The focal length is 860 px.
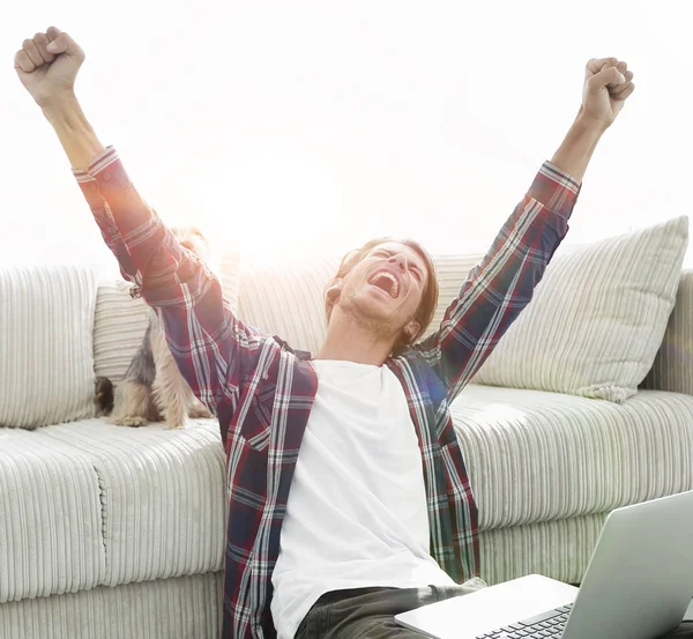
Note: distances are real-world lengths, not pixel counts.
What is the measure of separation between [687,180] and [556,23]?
30.8 inches

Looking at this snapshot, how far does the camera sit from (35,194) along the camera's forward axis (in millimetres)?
2453

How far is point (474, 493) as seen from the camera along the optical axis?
178 cm

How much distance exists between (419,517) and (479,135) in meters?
1.99

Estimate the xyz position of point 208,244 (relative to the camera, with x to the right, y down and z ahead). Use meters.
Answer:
(-0.30, -0.16, 1.87)

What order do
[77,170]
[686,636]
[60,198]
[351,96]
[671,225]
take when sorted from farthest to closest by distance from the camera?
[351,96] > [60,198] > [671,225] > [77,170] > [686,636]

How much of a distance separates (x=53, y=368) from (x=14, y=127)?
818 mm

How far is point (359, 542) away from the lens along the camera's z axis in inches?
52.3

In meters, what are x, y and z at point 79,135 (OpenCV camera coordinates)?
(-0.42, -0.29, 1.35)

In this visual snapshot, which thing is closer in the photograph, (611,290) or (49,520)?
(49,520)

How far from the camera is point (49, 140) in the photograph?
2455 mm

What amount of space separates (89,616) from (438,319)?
1212 millimetres

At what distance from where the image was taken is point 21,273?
2033 millimetres

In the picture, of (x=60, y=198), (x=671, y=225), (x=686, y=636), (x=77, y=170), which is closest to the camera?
(x=686, y=636)

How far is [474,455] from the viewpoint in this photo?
5.82 ft

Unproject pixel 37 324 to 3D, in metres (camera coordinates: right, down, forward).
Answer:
(-0.72, 0.01, 2.00)

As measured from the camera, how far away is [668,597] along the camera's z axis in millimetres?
1045

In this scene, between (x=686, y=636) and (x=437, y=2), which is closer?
(x=686, y=636)

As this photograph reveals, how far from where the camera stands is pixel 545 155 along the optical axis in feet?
10.4

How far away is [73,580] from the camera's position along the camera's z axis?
1453 millimetres

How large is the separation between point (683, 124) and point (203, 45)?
1.82 m

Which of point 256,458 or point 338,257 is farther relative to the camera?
point 338,257

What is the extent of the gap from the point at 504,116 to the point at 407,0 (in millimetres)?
536
